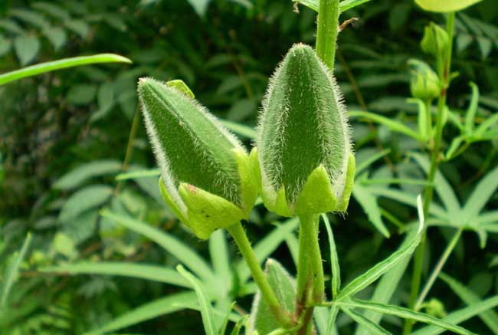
> What's the physical length of the thick green stem at (260, 275)?
~3.7cm.
> The fuzzy okra pod at (305, 139) width?
~2.8cm.
> How long is the fuzzy okra pod at (305, 139) in actual size?
~5.2cm.
> Please identify which of the broad green leaf at (121, 270) and the fuzzy okra pod at (305, 139) is nearest the camera.
The fuzzy okra pod.
> The thick green stem at (260, 275) is how far from the camera?
~27.0cm.
> In three-dimensional space, how far apart are the broad green leaf at (121, 270) and the fuzzy okra pod at (305, 139)?
~20.7cm.
